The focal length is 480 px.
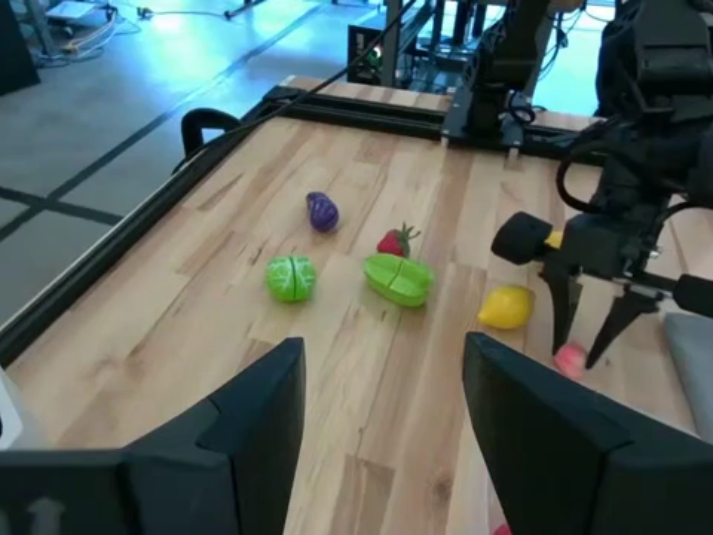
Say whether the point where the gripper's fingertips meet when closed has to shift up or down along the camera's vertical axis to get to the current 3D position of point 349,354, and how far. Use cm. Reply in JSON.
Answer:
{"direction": "down", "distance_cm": 6.1}

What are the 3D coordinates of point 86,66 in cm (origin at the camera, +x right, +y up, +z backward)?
(-188.6, 140.8, -327.8)

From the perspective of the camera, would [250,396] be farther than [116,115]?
No

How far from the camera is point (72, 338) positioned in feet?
1.47

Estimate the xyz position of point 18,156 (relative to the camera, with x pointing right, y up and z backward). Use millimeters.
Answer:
(-1699, 556, -2336)

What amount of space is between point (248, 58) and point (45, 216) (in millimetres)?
2042

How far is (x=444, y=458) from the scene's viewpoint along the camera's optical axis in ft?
1.24

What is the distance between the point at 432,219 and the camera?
62.0cm

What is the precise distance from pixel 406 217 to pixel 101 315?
0.37 meters

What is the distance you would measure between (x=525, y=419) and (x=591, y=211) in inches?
15.08

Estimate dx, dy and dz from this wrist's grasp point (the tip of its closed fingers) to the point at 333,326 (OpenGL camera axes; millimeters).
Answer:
(-29, -38, -366)

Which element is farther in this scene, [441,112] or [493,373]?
[441,112]

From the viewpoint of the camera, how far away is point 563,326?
43.6 centimetres

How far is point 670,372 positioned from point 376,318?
0.28 m

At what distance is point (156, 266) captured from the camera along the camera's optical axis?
0.53 meters

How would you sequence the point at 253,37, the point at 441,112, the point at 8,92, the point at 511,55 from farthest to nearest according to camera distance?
1. the point at 253,37
2. the point at 8,92
3. the point at 441,112
4. the point at 511,55

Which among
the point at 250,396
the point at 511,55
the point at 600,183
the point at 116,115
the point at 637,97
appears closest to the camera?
the point at 250,396

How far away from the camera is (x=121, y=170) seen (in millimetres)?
2273

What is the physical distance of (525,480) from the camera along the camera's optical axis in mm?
78

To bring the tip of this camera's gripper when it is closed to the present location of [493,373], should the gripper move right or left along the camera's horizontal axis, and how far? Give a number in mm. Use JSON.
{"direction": "right", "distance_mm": 19}

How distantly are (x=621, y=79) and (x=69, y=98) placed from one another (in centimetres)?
328.9

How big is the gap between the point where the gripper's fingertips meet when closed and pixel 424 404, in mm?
323

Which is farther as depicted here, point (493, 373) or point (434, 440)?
point (434, 440)

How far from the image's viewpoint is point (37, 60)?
10.579 feet

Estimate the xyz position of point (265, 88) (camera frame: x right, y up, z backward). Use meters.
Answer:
(-0.585, 1.142, -3.054)

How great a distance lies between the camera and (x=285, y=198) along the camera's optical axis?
0.64 metres

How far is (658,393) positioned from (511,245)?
183 millimetres
